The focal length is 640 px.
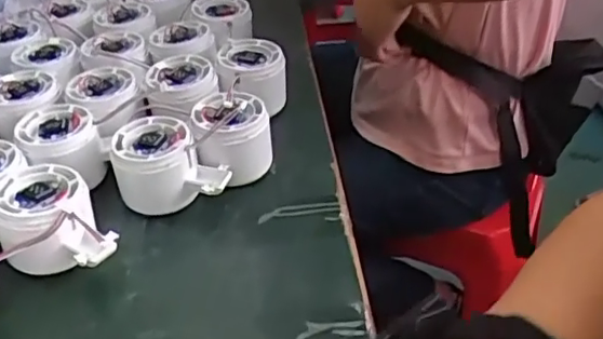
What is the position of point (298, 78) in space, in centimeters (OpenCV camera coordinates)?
(-0.2, -8.1, 56.6)

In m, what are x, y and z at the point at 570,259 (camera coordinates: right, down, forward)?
(0.144, 0.048, 0.341)

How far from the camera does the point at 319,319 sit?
37.8 centimetres

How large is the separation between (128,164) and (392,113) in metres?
0.448

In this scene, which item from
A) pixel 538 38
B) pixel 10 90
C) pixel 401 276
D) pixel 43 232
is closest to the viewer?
pixel 43 232

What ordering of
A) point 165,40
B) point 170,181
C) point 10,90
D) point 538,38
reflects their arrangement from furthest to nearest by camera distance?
1. point 538,38
2. point 165,40
3. point 10,90
4. point 170,181

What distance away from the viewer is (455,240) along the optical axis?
88.3 cm

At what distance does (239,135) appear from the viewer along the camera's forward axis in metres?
0.452

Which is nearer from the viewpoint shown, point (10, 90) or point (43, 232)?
point (43, 232)

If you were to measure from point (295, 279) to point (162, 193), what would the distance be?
4.60 inches

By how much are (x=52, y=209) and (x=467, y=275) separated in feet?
2.240

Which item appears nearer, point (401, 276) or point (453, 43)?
point (453, 43)

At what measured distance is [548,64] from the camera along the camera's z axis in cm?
78.4

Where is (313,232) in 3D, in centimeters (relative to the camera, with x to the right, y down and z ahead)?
(0.8, 4.3, 43.4)

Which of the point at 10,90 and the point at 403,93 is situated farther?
the point at 403,93

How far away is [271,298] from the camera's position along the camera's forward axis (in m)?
0.392

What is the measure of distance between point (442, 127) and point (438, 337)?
0.530 m

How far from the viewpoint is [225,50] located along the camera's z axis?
542 millimetres

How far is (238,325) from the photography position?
1.242 feet

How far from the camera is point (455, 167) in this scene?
0.793 meters

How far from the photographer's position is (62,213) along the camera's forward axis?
1.263ft

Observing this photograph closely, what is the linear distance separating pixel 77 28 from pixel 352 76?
0.431m

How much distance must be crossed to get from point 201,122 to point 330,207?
11.1cm
